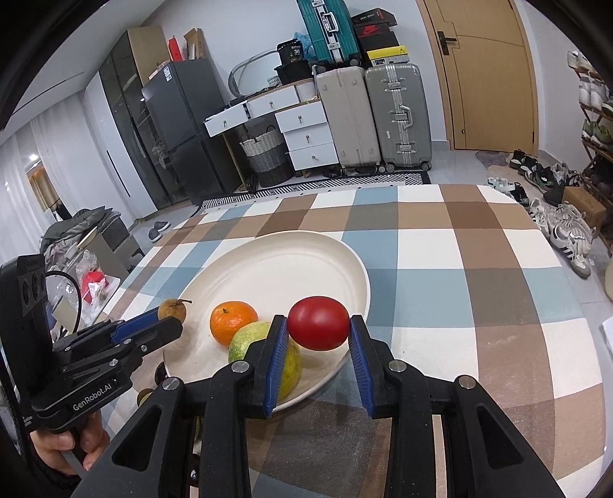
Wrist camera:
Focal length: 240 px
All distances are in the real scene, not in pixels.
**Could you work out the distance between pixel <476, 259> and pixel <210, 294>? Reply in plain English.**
Pixel <476, 259> and pixel <210, 294> sit about 309 mm from each other.

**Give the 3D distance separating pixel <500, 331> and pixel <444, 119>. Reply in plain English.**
Pixel <500, 331> and pixel <444, 119> are 2653 mm apart.

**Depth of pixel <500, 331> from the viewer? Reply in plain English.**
The distance from the camera to pixel <500, 331> is 147 mm.

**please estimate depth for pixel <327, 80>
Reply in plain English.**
The scene depth at pixel <327, 80> is 1468 mm.

